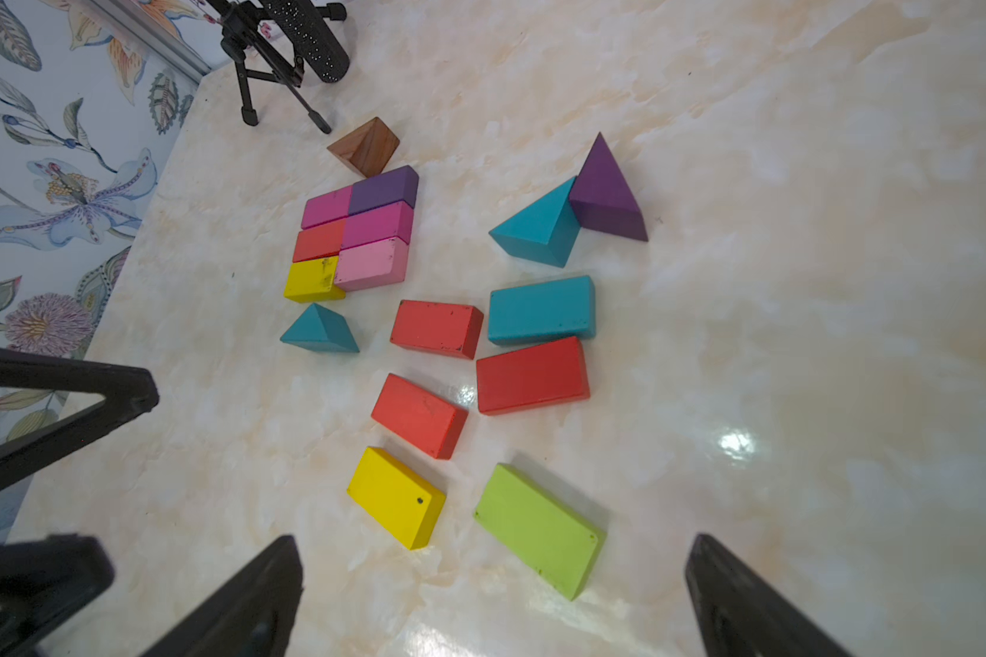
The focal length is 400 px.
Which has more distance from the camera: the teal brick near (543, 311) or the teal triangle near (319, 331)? The teal triangle.
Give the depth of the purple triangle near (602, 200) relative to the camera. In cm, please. Around 21.0 cm.
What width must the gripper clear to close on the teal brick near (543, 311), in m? Around 0.032 m.
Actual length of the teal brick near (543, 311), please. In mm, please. Around 63 mm.
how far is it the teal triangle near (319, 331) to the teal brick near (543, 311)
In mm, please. Around 165 mm.
